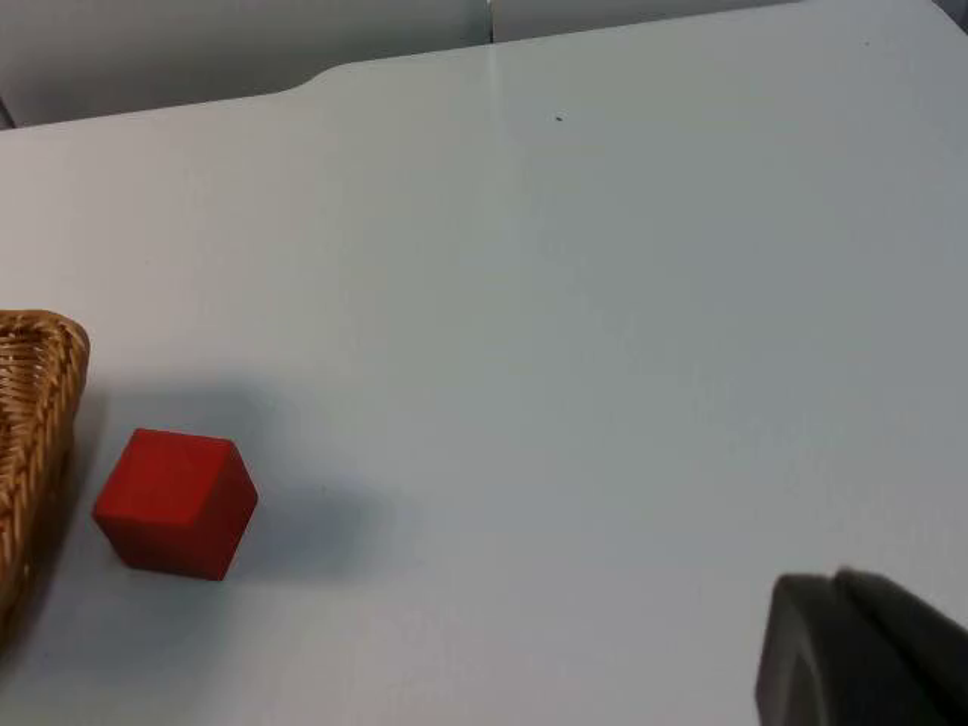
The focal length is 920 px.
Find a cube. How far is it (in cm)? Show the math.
Pixel: (174, 502)
Edges: (100, 491), (251, 514)
Span in pixels = sqrt((251 - 100)^2 + (514 - 491)^2) = 153 px
Physical span: about 6.8 cm
Distance = focal length * physical span / span in pixels = 920 * 6.8 / 153 = 40.9 cm
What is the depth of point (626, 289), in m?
0.529
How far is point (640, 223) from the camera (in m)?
0.567
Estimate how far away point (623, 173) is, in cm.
60.2
